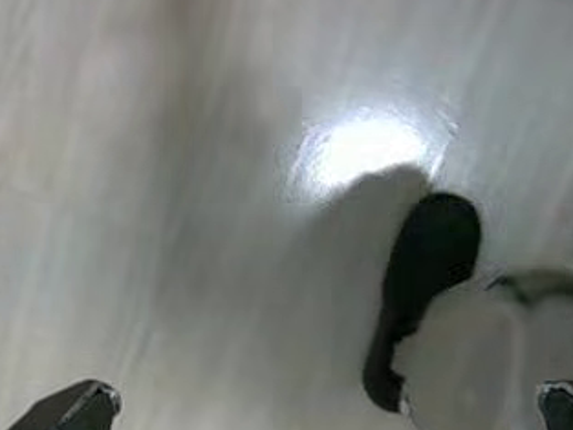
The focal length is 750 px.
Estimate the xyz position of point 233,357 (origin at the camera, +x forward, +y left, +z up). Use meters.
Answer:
(0.671, 0.048, -0.130)

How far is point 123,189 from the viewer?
0.670 meters

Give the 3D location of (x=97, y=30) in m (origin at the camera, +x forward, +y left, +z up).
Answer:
(0.665, 0.164, 0.159)

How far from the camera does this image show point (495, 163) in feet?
2.098

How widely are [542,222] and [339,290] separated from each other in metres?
0.182

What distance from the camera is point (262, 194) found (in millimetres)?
655

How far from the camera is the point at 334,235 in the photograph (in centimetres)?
65.8

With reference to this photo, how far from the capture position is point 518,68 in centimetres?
63.6

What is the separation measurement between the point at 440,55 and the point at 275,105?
0.469ft

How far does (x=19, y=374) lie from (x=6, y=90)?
261 mm

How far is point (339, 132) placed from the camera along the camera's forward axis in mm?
652

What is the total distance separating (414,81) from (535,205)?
5.77 inches

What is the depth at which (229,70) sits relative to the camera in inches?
25.66

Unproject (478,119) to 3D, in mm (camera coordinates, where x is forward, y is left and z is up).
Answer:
(639, -161, 79)

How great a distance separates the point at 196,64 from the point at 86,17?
0.347ft

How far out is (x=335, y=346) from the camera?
0.661m

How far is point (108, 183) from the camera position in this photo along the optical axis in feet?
2.202

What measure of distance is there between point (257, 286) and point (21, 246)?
0.726 feet
